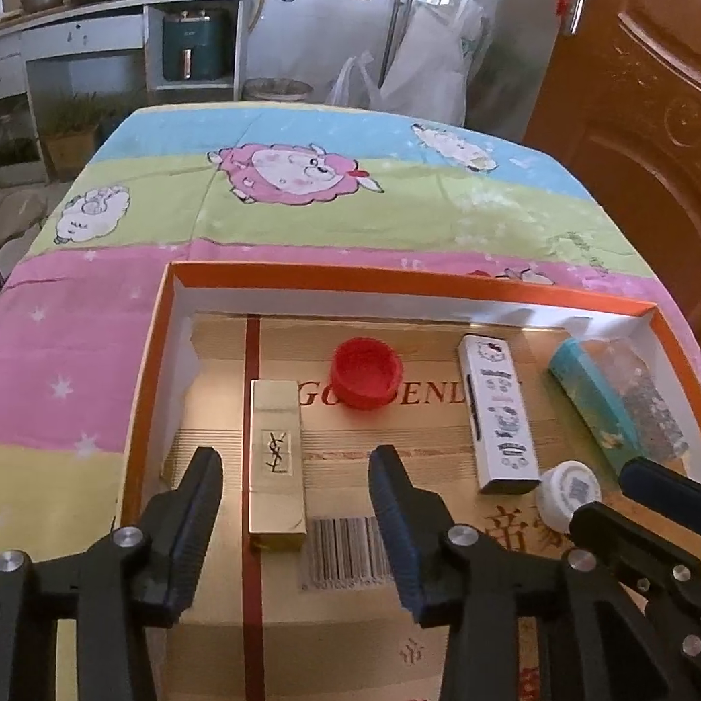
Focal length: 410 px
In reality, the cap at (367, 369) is 0.030 meters wide.
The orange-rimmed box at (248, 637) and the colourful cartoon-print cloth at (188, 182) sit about 0.282 meters from each other.
